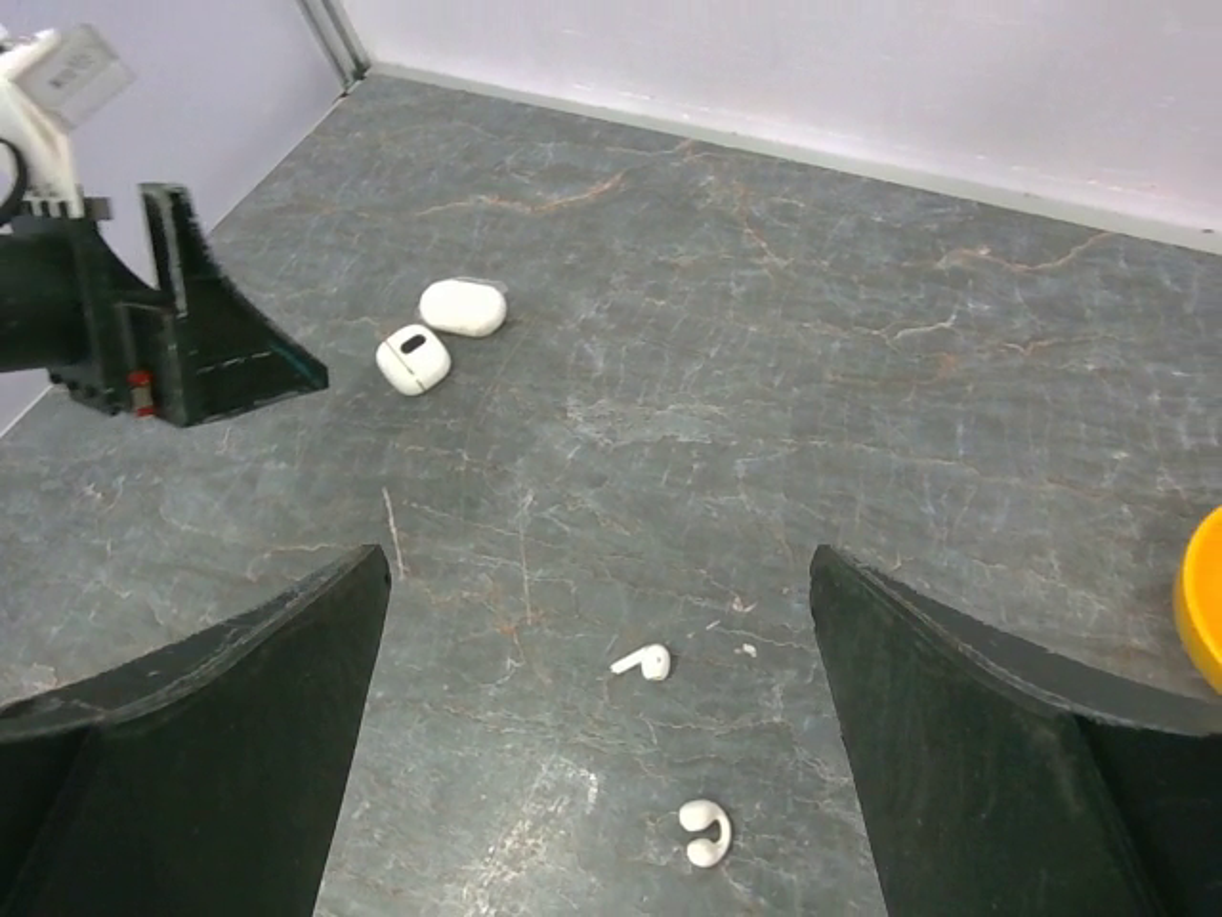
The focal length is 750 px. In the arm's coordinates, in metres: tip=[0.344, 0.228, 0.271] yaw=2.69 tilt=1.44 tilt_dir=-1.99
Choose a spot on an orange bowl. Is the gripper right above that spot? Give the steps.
Orange bowl: pixel (1198, 587)
Spot straight below the gripper: (710, 783)
Error right in the picture ≈ 0.216 m
Error up in the picture ≈ 0.059 m
Picture right, in the arm's axes = (cos(yaw), sin(yaw)) = (cos(2.69), sin(2.69)) = (-0.900, 0.436)
Picture up, in the arm's axes = (-sin(yaw), cos(yaw)) = (-0.436, -0.900)
Move = error right · picture right + error up · picture up = 0.216 · (-0.900, 0.436) + 0.059 · (-0.436, -0.900) = (-0.220, 0.041) m
Target = tip + move = (0.344, 0.228) + (-0.220, 0.041) = (0.124, 0.269) m
Distance to move = √((-0.220)² + 0.041²) = 0.224 m
Lined up (within 0.02 m)? 0.224 ≥ 0.02, so no
